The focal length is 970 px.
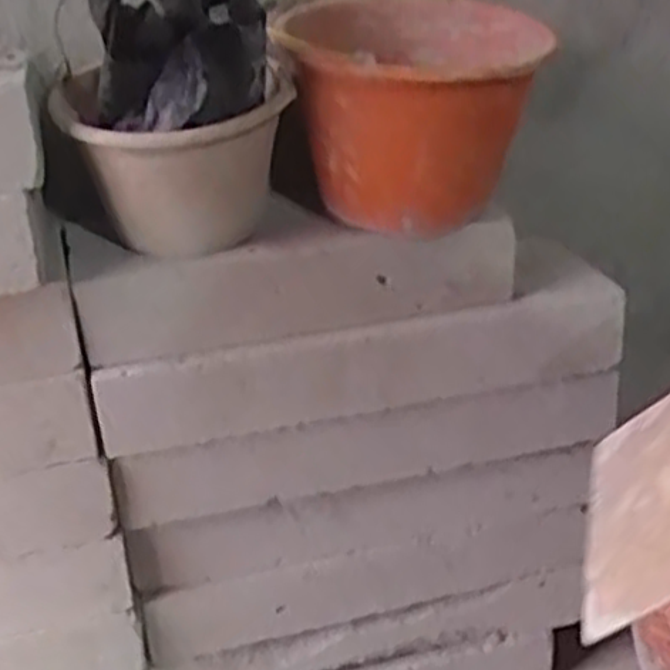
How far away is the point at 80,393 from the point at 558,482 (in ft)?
1.95

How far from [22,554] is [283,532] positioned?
29.1cm

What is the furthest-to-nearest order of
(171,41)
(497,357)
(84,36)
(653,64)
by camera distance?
(653,64) > (497,357) > (84,36) > (171,41)

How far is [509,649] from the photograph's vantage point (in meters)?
1.31

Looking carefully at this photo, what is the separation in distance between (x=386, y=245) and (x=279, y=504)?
12.69 inches

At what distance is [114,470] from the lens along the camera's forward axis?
104.9 cm

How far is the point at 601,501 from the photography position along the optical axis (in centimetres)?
91.8

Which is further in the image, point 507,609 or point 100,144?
point 507,609

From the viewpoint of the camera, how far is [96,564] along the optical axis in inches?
42.12

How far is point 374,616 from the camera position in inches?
48.56

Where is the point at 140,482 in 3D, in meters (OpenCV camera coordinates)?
(-0.212, 0.161, 1.061)

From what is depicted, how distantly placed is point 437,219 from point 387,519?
381mm

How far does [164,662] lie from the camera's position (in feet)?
3.82

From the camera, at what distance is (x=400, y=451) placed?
113.1 centimetres

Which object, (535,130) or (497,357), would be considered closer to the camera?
(497,357)

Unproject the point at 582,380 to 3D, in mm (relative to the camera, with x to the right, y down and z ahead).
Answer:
(293, 54, 1158)

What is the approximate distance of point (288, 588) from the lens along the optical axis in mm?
1173

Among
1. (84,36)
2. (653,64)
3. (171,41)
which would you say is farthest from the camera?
(653,64)

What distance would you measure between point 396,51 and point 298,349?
36.5 cm

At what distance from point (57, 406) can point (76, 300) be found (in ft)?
0.39

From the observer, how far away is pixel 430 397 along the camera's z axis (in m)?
1.11

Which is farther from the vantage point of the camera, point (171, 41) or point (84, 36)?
point (84, 36)

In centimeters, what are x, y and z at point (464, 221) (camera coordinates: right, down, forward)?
(13.7, -12.0, 102.4)
